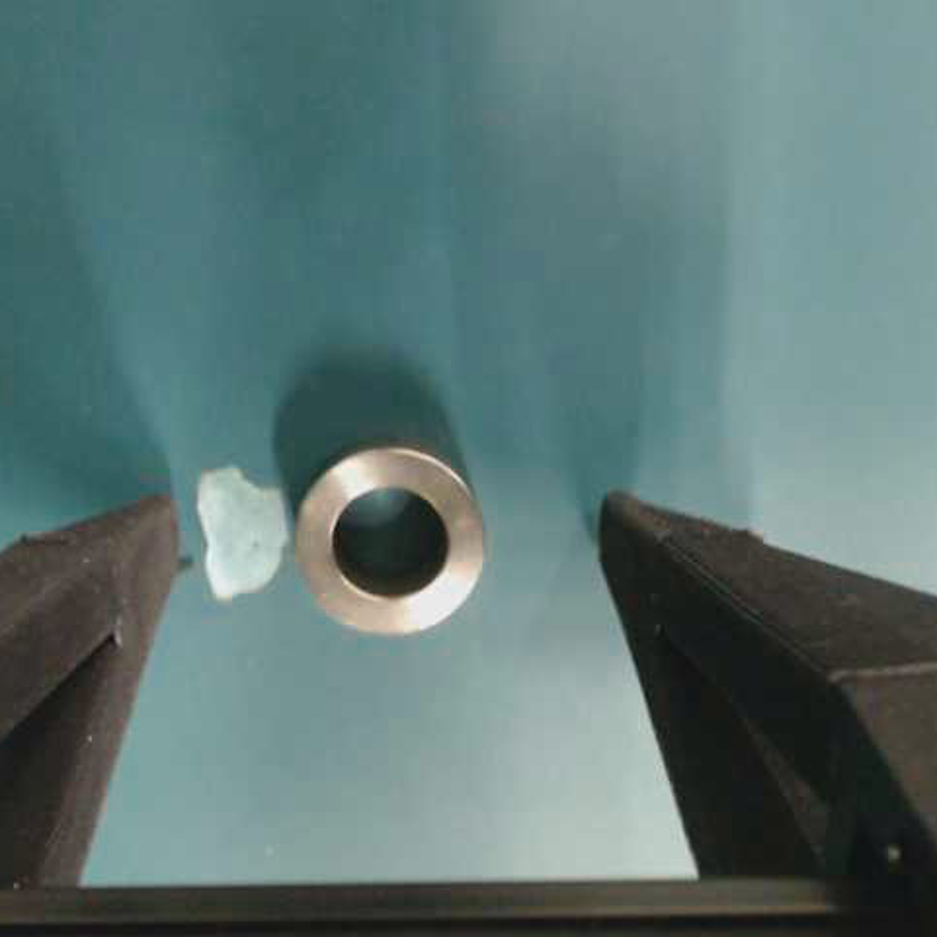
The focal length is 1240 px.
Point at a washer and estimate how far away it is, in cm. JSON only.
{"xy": [389, 539], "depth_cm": 15.0}
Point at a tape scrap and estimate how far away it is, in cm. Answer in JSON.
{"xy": [233, 529], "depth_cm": 14.9}
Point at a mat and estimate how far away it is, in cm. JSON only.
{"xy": [764, 235], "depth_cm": 14.1}
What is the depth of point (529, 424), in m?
0.15
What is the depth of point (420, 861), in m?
0.16
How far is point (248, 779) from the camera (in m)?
0.16
